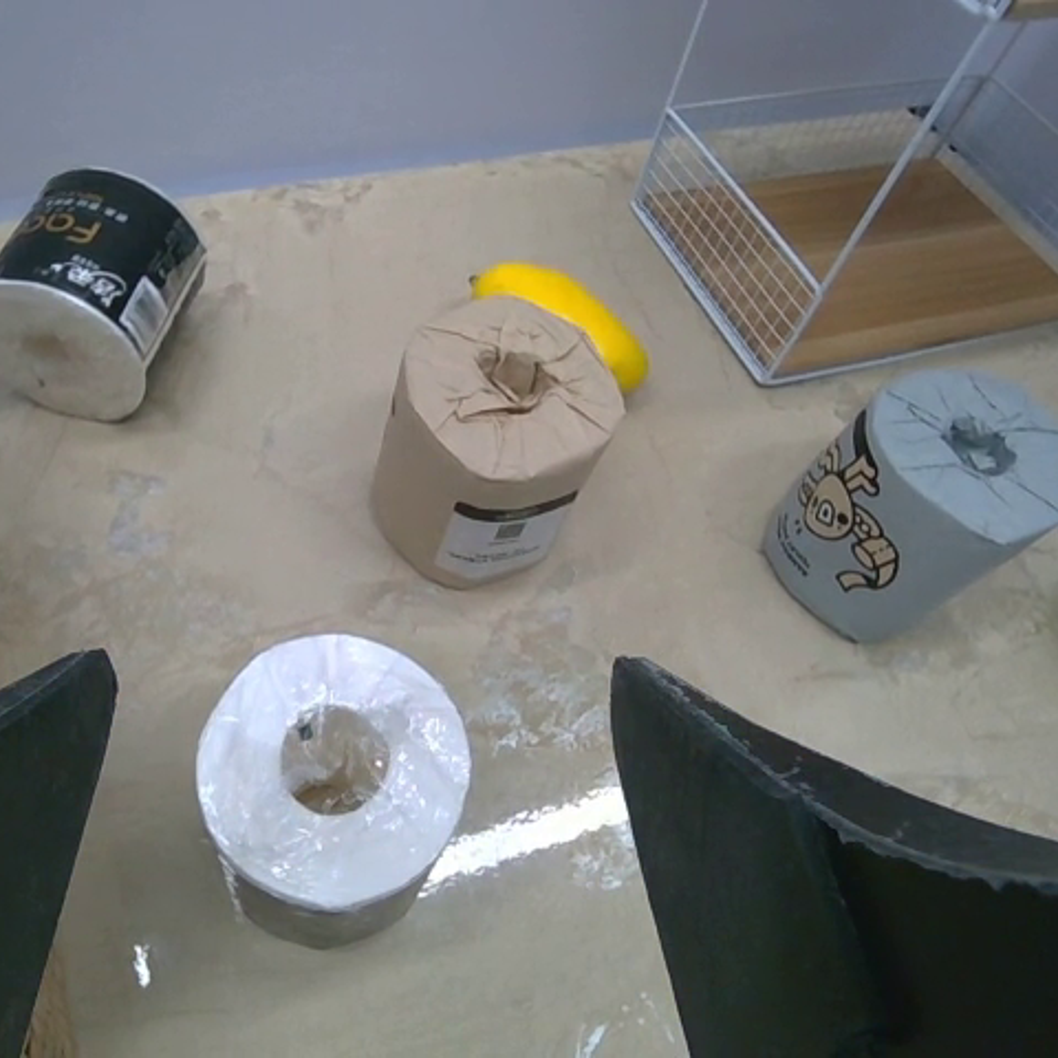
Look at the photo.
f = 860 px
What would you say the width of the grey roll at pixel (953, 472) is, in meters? 0.096 m
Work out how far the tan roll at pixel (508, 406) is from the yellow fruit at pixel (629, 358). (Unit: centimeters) 16.6 cm
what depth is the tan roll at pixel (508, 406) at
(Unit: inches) 15.4 in
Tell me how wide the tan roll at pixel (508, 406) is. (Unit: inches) 3.8 in
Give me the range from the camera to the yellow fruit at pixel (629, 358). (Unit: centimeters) 52.1 cm
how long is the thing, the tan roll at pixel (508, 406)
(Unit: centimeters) 14.7 cm
